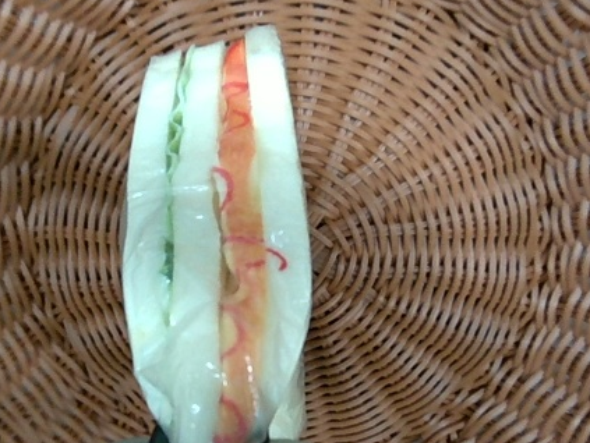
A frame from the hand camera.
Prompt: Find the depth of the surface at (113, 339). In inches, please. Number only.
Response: 9.3

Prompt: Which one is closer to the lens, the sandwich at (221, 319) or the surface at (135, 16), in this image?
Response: sandwich at (221, 319)

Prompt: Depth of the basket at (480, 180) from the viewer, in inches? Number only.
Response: 8.7

